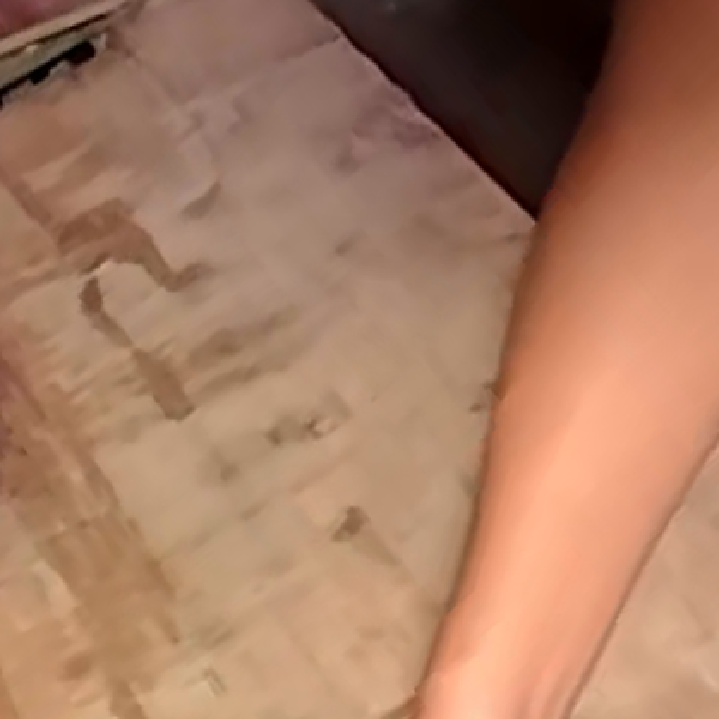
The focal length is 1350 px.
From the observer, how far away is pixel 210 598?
781 millimetres

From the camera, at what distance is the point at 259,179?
0.997 metres

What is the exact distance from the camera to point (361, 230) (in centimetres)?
96.9

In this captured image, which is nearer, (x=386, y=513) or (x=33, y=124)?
(x=386, y=513)

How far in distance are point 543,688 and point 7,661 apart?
41.3 cm

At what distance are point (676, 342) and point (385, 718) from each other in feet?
1.207

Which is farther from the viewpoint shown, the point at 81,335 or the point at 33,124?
the point at 33,124

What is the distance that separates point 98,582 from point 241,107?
428 mm

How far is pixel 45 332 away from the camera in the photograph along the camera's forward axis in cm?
90.8

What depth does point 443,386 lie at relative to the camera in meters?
0.878

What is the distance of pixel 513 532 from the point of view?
1.483 ft

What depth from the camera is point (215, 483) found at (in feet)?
2.722

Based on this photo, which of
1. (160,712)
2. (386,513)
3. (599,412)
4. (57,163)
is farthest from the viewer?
(57,163)

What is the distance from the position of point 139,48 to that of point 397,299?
0.351 metres

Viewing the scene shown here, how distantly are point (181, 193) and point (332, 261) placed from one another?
0.128 m

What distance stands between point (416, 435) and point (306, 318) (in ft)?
0.409

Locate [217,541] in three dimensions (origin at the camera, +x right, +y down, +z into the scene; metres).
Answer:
(-0.086, 0.109, 0.806)

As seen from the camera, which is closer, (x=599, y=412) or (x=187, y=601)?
(x=599, y=412)

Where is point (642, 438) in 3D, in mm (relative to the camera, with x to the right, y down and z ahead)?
(94, 27, 464)

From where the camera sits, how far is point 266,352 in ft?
2.957

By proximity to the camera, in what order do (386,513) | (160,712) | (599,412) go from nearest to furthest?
(599,412) → (160,712) → (386,513)

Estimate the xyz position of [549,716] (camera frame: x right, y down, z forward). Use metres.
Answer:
(0.062, 0.117, 0.448)

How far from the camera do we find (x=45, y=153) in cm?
101.1
